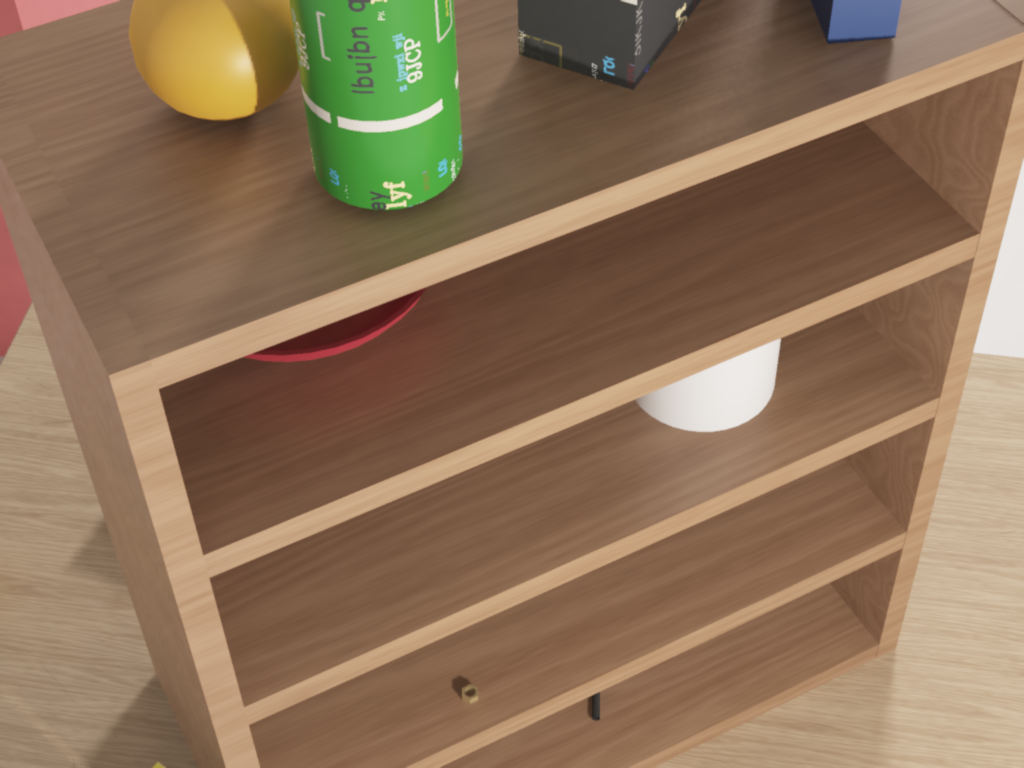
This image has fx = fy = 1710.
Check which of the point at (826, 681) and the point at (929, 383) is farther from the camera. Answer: It's the point at (826, 681).
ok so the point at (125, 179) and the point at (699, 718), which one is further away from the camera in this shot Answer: It's the point at (699, 718).
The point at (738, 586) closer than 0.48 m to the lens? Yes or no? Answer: No.
